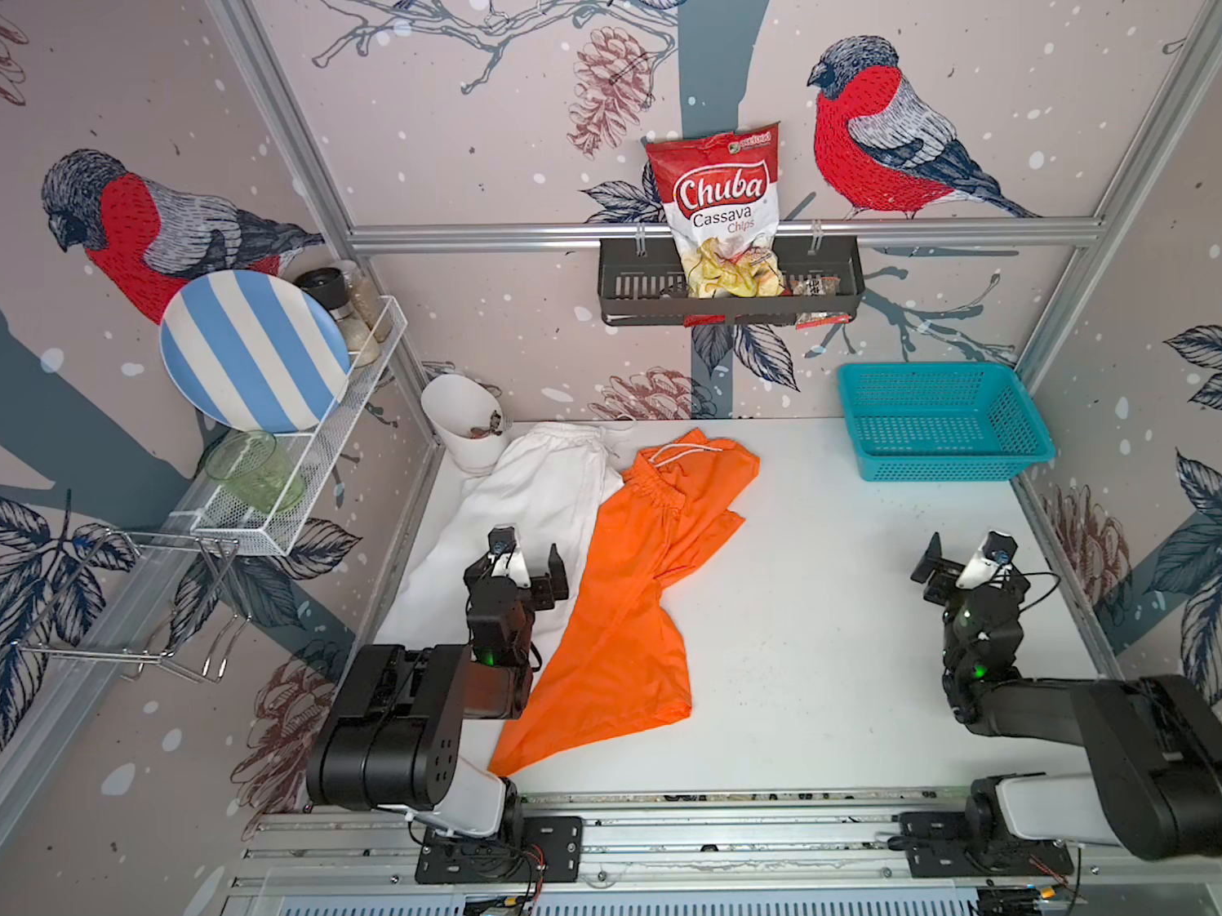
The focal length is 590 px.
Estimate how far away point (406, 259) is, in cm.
101.1
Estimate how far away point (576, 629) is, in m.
0.928
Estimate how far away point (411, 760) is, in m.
0.446
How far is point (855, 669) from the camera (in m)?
0.910
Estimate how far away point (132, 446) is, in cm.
62.6
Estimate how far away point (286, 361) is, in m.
0.764
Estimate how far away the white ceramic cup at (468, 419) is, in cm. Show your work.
Edges: (442, 372), (495, 466)
Actual span ≈ 19.7 cm
Span in the image = √((495 - 442)² + (466 - 372)²) = 108 px
Distance = focal length × actual span / span in the image = 590 × 19.7 / 108 = 107.6 cm
